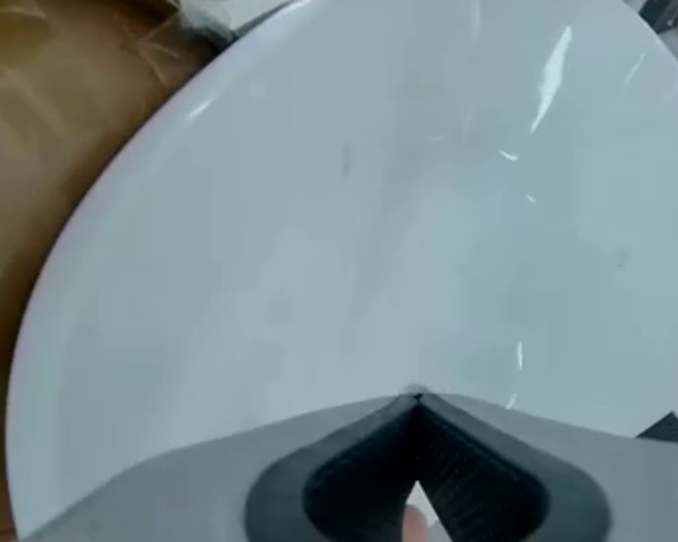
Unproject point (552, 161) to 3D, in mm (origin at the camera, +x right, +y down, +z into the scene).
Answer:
(503, -271, 569)

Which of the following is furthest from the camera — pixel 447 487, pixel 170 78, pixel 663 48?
pixel 663 48

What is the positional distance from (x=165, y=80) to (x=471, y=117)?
720 millimetres

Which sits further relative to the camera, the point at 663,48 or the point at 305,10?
the point at 663,48

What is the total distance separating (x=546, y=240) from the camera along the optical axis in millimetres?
548

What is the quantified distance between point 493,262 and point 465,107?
420mm

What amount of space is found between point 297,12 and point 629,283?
59.1 centimetres

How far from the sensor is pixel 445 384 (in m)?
0.495

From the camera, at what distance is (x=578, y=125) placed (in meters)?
0.509

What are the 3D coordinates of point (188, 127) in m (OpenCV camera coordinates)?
(-0.093, -0.083, 0.167)

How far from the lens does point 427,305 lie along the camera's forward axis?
55.8 centimetres

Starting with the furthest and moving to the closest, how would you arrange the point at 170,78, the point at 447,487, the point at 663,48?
the point at 663,48, the point at 170,78, the point at 447,487

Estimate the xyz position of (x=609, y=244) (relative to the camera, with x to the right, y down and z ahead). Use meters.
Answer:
(0.489, -0.047, 0.400)

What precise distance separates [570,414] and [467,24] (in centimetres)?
89.2

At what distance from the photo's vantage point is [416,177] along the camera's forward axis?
26.98 inches

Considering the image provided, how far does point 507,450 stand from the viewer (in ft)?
0.197

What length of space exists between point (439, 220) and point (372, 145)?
236 millimetres

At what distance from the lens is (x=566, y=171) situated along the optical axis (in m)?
0.533

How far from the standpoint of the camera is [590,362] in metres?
0.369

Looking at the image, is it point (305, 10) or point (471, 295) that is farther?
point (471, 295)

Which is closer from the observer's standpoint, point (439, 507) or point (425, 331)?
point (439, 507)

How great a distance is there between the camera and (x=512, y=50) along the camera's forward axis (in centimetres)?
55.4

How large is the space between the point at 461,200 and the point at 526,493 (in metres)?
0.697
